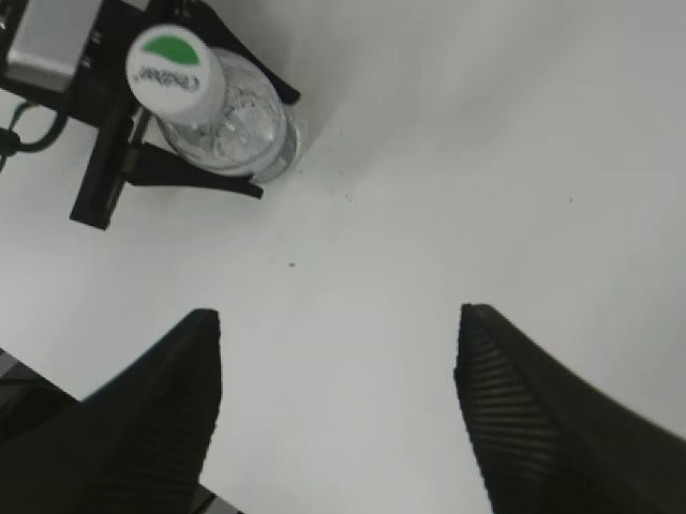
Quick one: depth of the cap near 174,71?

roughly 7.5 in

Which is closest to the camera between the point at 66,101 and the point at 29,235?

the point at 66,101

What is the true 3D distance from the cap near 174,71 to the point at 207,191?

roughly 7.2 in

In this picture, how far from the camera is the point at 455,456?

roughly 14.7 in

depth of the point at 174,426

roughly 3.6 in

